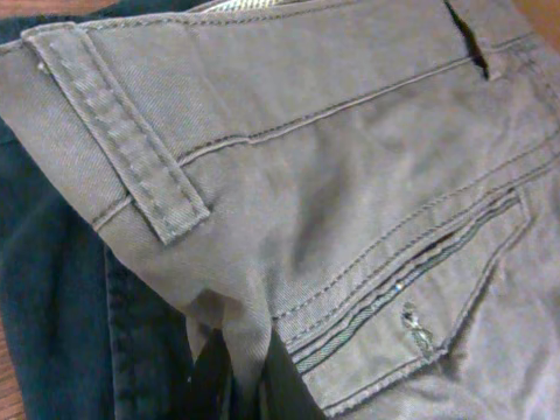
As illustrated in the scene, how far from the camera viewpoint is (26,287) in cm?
10.5

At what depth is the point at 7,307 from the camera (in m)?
0.103

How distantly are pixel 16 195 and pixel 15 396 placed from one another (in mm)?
66

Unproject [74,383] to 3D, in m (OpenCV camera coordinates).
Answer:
(-0.058, 0.049, 0.101)

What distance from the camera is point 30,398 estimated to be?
0.098 metres

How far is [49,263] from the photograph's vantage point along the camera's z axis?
0.358 feet

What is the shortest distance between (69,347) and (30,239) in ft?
0.114

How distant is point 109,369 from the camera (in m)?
0.105

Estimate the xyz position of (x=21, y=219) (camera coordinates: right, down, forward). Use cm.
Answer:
(-8.2, 0.3, 11.2)

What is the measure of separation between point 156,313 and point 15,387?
0.188 feet

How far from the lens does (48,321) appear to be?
104 mm

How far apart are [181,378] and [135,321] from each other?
2.1 cm

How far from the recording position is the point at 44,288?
0.106 m

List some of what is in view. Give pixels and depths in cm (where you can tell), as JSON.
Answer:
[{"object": "navy-blue garment", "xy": [60, 303], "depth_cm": 10.7}, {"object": "waistband", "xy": [258, 70]}, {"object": "grey-khaki cotton shorts", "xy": [363, 175]}]

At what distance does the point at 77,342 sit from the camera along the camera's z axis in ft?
0.344
